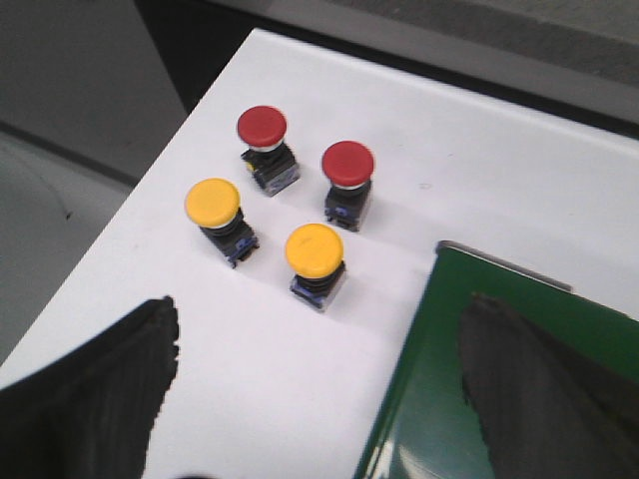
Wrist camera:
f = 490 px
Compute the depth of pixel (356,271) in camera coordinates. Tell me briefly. Depth: 0.383 m.
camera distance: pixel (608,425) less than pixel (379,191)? Yes
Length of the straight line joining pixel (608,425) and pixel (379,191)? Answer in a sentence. That's roughly 0.354 m.
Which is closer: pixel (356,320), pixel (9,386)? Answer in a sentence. The nearer one is pixel (9,386).
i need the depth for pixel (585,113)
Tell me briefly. Depth: 0.443 m.
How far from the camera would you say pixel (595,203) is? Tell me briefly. Maybe 0.400 m.
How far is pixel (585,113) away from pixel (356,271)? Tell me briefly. Straight line: 0.257 m.
